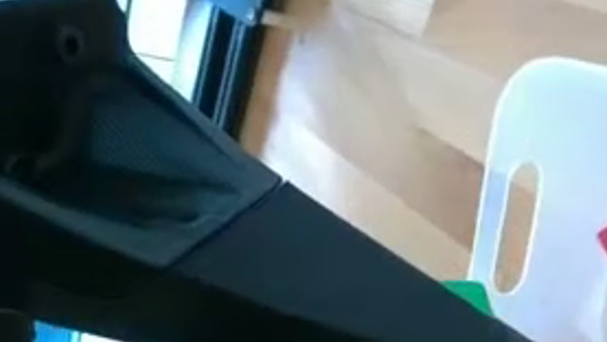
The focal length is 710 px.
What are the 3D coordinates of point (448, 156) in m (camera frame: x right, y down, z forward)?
(0.085, -0.008, 0.419)

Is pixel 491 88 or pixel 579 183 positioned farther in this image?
pixel 491 88

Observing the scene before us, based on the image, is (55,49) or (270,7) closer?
(55,49)

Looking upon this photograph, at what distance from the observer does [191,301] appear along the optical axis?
76mm

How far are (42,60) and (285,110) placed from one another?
1.565ft

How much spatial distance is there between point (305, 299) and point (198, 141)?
33 mm

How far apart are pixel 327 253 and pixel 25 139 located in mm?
44

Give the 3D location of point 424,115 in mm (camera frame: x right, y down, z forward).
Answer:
(74, -33, 438)

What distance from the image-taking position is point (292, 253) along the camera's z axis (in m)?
0.084

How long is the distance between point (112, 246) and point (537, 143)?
24.8 cm

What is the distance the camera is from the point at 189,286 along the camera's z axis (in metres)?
0.076

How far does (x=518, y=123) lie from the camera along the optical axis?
287 millimetres

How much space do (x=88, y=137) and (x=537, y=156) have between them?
0.766 ft

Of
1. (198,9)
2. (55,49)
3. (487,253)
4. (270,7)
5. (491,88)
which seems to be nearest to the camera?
(55,49)

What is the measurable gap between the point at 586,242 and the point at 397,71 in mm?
183

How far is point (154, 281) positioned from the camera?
0.076 m

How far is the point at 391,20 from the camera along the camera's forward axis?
471mm

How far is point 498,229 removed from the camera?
0.974 ft

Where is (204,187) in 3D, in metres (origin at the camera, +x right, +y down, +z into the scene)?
(-0.013, 0.002, 0.093)

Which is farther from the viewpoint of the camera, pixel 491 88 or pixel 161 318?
pixel 491 88

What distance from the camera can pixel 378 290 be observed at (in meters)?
0.081

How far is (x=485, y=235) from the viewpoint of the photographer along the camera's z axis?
0.296 m

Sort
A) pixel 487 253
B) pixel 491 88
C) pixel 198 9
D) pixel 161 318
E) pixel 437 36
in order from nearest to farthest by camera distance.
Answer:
pixel 161 318
pixel 487 253
pixel 491 88
pixel 437 36
pixel 198 9
